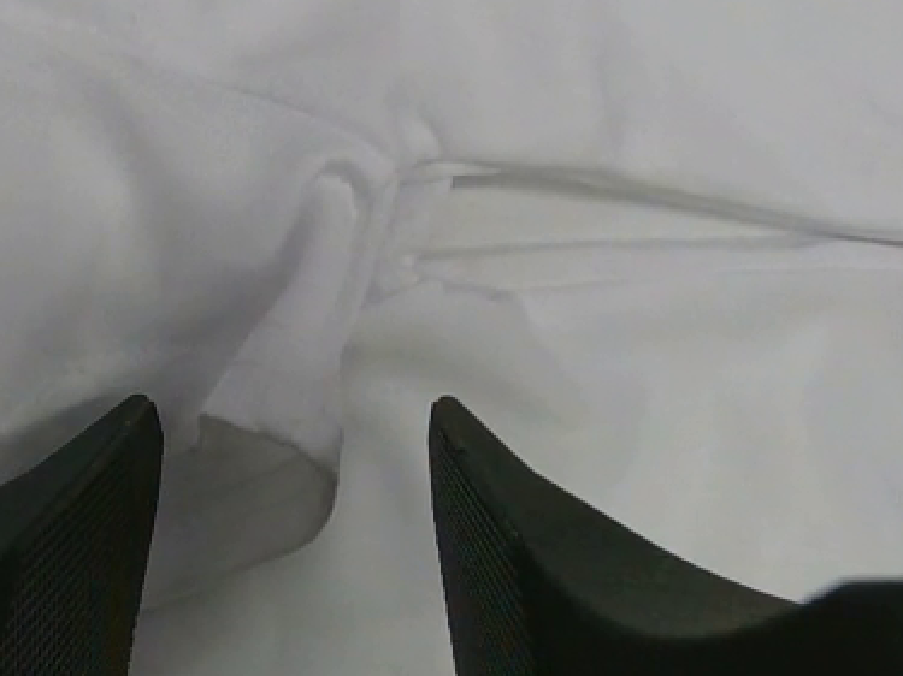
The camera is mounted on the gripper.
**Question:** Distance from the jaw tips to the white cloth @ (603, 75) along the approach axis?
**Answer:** Looking down the gripper's axis, the fingertips are behind the white cloth by 7.7 cm.

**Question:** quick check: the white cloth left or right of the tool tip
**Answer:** Measured against the claw, the white cloth lies right.

